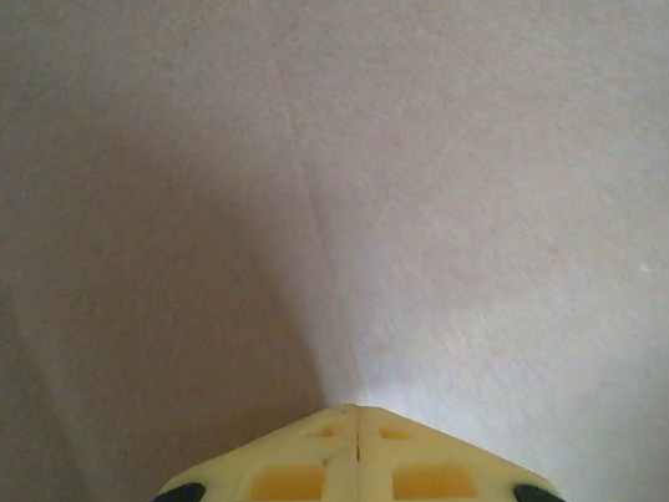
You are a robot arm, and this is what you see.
Please determine whether the surface at (122, 16) is closer to the camera than the bare cardboard at (474, 175).
yes
Please determine whether the surface at (368, 439) is closer to the camera than the surface at (513, 259).
yes
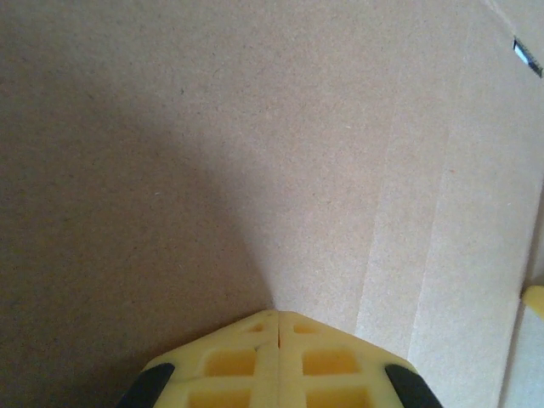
Please determine whether the surface at (284, 249) is closer to the camera than the surface at (160, 189).
no
Please determine whether the surface at (432, 347) is closer to the camera than the cardboard at (255, 127).
no
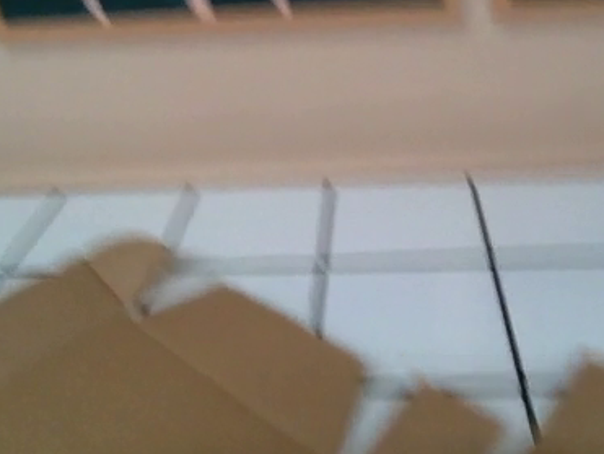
Please determine whether the surface at (129, 290) is closer to the camera than the surface at (557, 357).
no
Please determine whether the counter at (399, 261) is closer to the camera than the surface at (394, 67).
yes
